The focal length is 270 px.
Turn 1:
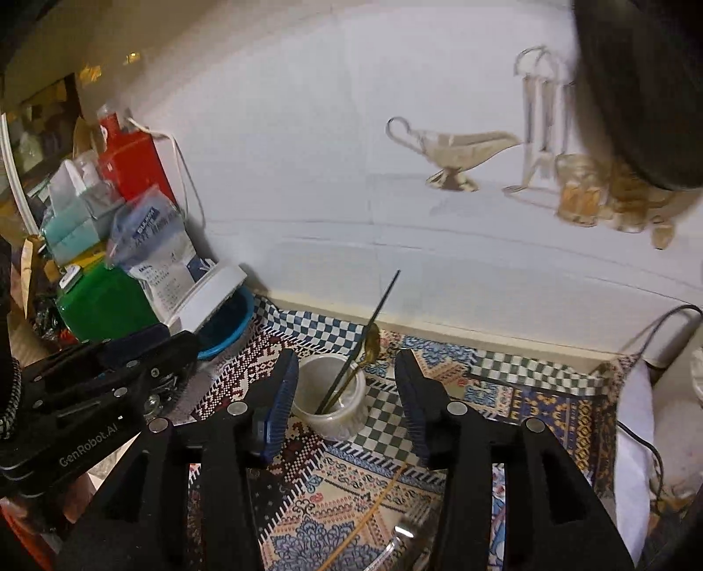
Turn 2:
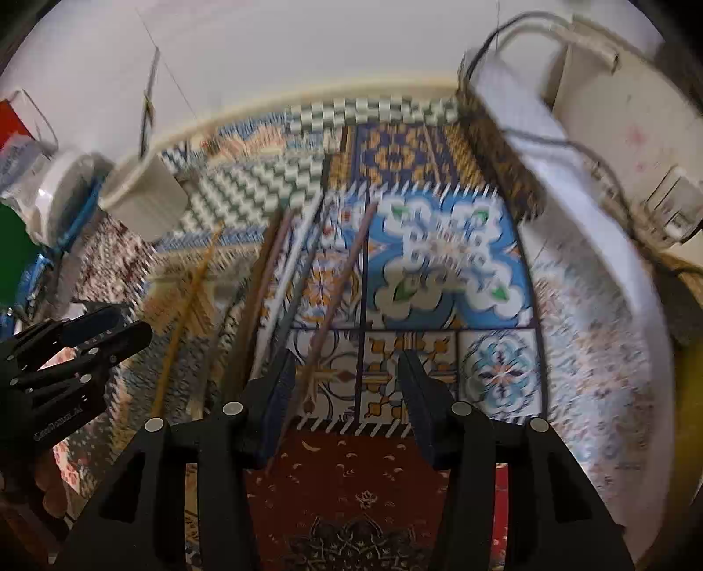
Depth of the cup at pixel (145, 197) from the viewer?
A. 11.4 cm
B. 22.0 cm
B. 22.0 cm
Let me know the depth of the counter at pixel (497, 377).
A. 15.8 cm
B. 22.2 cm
A. 15.8 cm
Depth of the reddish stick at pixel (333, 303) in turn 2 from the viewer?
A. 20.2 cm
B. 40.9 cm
A. 20.2 cm
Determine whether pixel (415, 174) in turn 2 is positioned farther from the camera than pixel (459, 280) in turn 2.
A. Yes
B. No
A. Yes
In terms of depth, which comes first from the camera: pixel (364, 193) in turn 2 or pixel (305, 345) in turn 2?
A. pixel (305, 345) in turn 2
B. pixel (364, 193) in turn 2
A. pixel (305, 345) in turn 2
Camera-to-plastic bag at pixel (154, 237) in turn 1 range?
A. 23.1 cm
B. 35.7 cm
B. 35.7 cm
